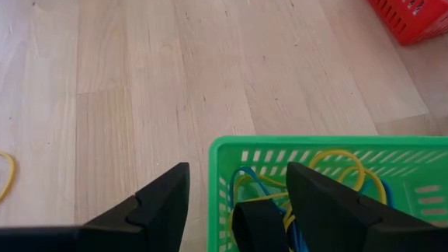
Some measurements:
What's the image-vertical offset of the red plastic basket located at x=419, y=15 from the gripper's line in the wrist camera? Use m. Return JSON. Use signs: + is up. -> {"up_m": 0.072}
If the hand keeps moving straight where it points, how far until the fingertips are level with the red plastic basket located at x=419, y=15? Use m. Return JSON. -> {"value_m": 0.117}
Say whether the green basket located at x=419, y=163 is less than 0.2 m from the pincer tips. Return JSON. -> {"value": true}
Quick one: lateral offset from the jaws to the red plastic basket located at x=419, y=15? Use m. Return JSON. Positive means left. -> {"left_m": -0.144}
